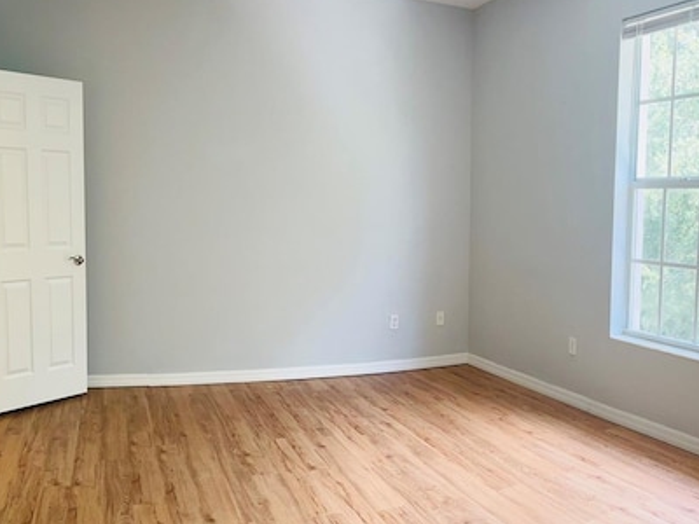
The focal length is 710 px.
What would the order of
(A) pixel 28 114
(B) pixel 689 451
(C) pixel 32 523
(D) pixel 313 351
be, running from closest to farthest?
(C) pixel 32 523 → (B) pixel 689 451 → (A) pixel 28 114 → (D) pixel 313 351

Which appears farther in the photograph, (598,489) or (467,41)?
(467,41)

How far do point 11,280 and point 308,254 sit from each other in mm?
1888

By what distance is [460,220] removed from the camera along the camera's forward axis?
5518 mm

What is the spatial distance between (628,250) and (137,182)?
3.14 meters

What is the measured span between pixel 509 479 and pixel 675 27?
2490 mm

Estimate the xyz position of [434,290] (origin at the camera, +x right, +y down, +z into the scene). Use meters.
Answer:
(0.67, 0.23, 5.48)

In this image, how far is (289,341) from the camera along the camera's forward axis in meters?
5.13

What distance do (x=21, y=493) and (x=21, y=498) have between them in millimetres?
62

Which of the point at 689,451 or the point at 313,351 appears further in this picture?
the point at 313,351

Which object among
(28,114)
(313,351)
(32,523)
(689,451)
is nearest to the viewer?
(32,523)

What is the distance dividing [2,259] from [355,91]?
255cm

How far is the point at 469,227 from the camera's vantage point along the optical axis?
5.53 meters

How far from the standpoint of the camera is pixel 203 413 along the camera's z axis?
14.0 ft

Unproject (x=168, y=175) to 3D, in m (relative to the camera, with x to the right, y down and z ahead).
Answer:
(-1.20, -0.57, 4.85)

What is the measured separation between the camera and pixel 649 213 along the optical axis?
3908mm

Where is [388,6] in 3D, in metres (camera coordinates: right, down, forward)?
(0.29, -1.84, 5.21)

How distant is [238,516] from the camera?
284 cm

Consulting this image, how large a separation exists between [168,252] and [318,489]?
2.34m

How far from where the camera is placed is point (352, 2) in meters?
5.11

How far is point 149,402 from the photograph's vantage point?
4493mm

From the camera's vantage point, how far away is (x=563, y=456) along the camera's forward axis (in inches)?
135
